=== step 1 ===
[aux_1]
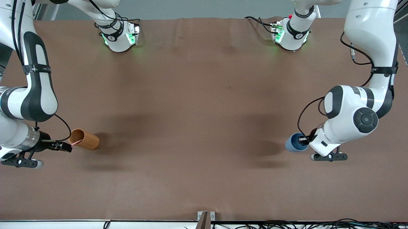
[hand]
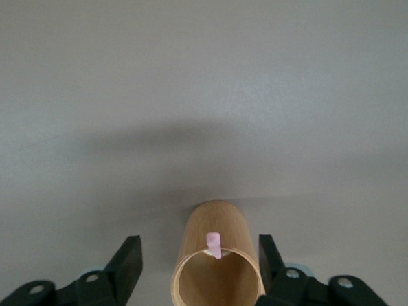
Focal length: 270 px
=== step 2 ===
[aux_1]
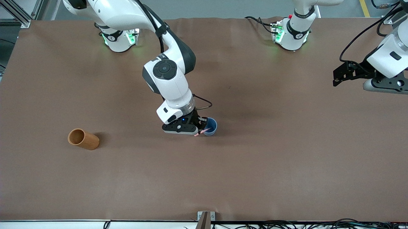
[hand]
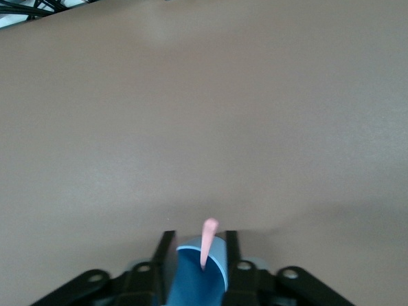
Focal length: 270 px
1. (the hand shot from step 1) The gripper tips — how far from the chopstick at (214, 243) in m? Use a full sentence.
The chopstick at (214, 243) lies roughly 0.08 meters from the fingertips.
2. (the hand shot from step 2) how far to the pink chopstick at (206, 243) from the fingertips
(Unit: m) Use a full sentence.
The Euclidean distance from the gripper fingertips to the pink chopstick at (206, 243) is 0.10 meters.
